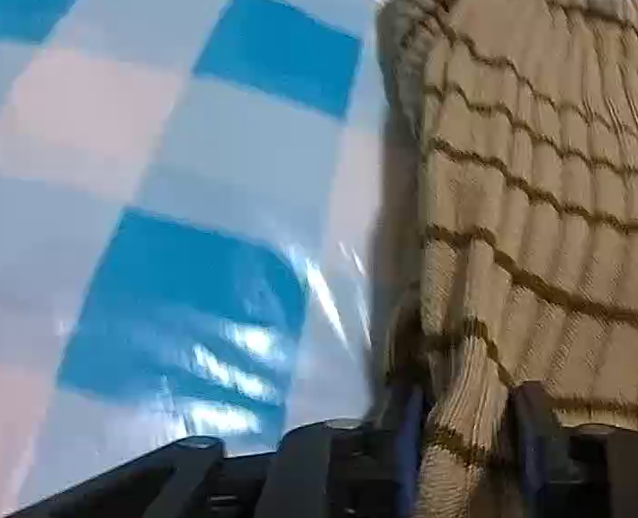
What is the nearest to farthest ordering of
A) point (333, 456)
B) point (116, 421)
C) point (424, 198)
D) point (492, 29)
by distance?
point (333, 456)
point (116, 421)
point (424, 198)
point (492, 29)

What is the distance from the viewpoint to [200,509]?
87 mm

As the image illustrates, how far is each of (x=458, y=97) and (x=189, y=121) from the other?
8.6 cm

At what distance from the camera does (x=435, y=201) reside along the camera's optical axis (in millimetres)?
177

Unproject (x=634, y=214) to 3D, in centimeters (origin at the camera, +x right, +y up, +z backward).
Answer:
(10.0, 1.4, -19.7)

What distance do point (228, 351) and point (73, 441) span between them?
4.4 cm

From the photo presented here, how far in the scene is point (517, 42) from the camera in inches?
9.62

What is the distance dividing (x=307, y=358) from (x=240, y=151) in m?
0.071

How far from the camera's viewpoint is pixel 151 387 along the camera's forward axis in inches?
6.00

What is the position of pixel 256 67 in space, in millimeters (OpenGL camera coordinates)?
(-24, 66, -228)

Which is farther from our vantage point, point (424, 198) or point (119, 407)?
point (424, 198)

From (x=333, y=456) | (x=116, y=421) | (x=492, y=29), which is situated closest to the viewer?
(x=333, y=456)

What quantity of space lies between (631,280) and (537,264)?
3.2cm

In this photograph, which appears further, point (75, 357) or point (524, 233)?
point (524, 233)

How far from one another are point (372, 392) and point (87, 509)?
0.302ft

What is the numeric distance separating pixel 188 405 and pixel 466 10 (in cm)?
17.7

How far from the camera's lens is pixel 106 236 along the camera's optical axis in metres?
0.174

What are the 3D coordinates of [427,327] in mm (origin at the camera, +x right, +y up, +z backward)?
(25, -16, -152)

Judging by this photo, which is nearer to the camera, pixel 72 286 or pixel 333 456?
pixel 333 456

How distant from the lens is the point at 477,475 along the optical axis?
13.2 centimetres

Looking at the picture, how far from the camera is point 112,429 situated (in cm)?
14.4

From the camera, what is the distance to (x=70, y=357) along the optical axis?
152 millimetres

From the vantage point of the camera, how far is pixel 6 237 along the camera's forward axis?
0.168 metres
